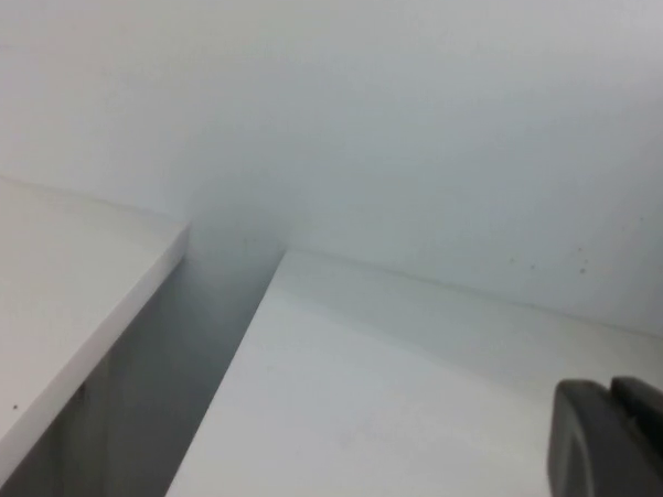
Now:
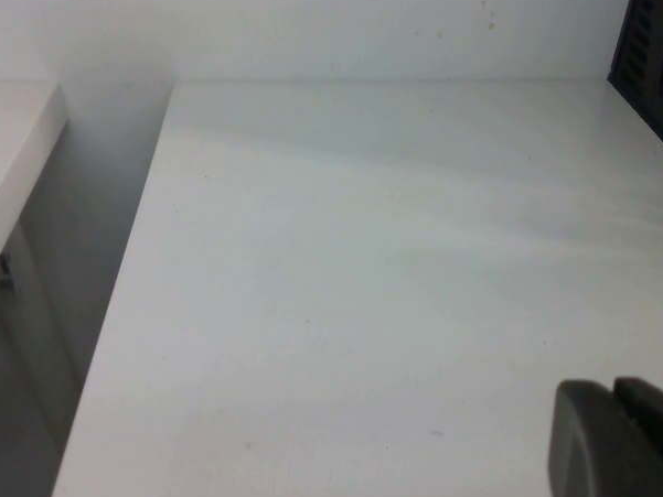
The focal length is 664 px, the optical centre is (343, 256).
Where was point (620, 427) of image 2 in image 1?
on the gripper
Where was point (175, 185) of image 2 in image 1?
[271, 342]
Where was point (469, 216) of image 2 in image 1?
[538, 445]
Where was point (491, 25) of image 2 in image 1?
[582, 270]
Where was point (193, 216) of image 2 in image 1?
[281, 375]
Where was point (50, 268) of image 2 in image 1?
[117, 382]
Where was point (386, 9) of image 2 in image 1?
[490, 233]
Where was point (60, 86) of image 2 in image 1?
[190, 228]
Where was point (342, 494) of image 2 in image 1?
out of view
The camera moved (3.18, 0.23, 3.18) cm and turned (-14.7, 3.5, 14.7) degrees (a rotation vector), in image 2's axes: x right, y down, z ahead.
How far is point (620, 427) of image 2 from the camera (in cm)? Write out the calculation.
In image 1: it moves with the camera, so can't triangulate
Depth by eye ≈ 9.1 cm
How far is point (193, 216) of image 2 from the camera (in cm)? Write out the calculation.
In image 1: (281, 375)
Lens distortion: small
With the camera's turn undone = (281, 375) rotated by (14.7, -3.5, -14.7) degrees = (252, 222)
Shift in x = 252 - 193 = 59 px
Pixels from centre = 252 - 343 = -91 px
Depth = (focal length × move right - pixels from centre × move ahead) / shift = (664 × 3.18 - (-91) × 3.18) / 59 = (2111.52 - (-289.38)) / 59 = 2400.9 / 59 = 40.7 cm
